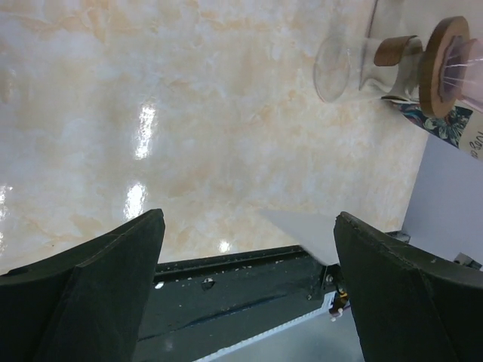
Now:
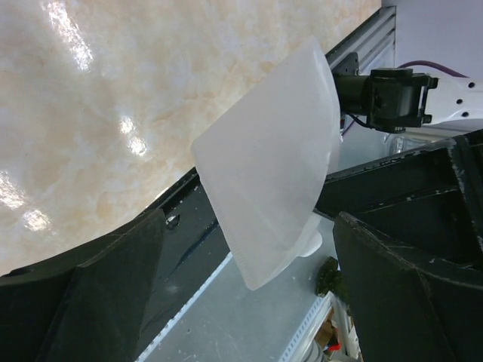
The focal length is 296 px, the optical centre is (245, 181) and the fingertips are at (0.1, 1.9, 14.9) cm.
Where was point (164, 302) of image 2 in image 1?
[156, 353]
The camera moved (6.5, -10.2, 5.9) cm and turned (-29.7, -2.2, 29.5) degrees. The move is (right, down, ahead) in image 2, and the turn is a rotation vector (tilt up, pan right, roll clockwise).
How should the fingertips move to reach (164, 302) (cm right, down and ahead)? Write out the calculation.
In image 1: (156, 353)
Lens distortion: small
With the camera's turn undone = (156, 353) rotated by (29.7, 2.2, -29.5) degrees = (226, 203)
Disparity in y = 203 − 302 = -99 px
Pixels from centre = 203 − 181 = 22 px
Depth = (focal length × move down − pixels from centre × move ahead) / disparity = (296 × (-10.2) − 22 × 5.9) / (-99) = (-3019.2 − 129.8) / (-99) = -3149 / (-99) = 31.8 cm
Right of the camera = (x − centre x) × depth / focal length = (164 − 245) × 31.8 / 296 = -8.7 cm
Down from the camera = (y − centre y) × depth / focal length = (302 − 181) × 31.8 / 296 = 13.0 cm
Offset = (right, down, depth) − fingertips = (-8.7, 13.0, 31.8) − (0.1, 1.9, 14.9) = (-8.8, 11.1, 16.9) cm
Between the fingers? no
